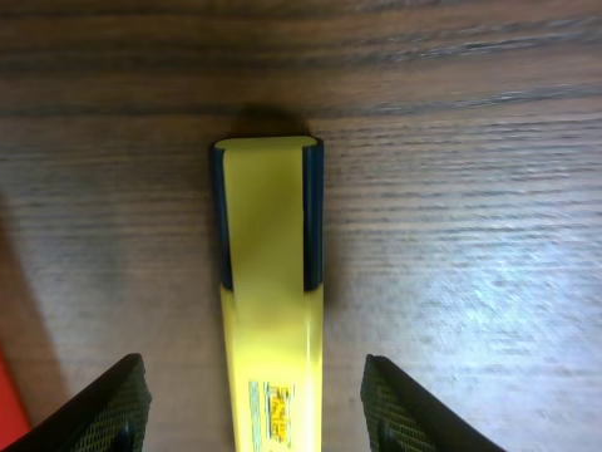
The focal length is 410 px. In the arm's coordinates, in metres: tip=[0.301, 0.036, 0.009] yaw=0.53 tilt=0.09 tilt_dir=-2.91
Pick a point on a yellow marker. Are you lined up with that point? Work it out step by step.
Yellow marker: at (267, 168)
Going straight down, the gripper lands at: (258, 356)
Gap right in the image ≈ 0.001 m
Gap up in the image ≈ 0.047 m
Image right, in the arm's axes = (cos(yaw), sin(yaw)) = (cos(0.53), sin(0.53)) = (0.863, 0.506)
Image up, in the arm's axes = (-sin(yaw), cos(yaw)) = (-0.506, 0.863)
Move = gap right · image right + gap up · image up = 0.001 · (0.863, 0.506) + 0.047 · (-0.506, 0.863) = (-0.023, 0.041) m
New position = tip + move = (0.301, 0.036) + (-0.023, 0.041) = (0.278, 0.077) m
Distance to move = √((-0.023)² + 0.041²) = 0.047 m
Lined up (within 0.02 m)? 0.047 ≥ 0.02, so no
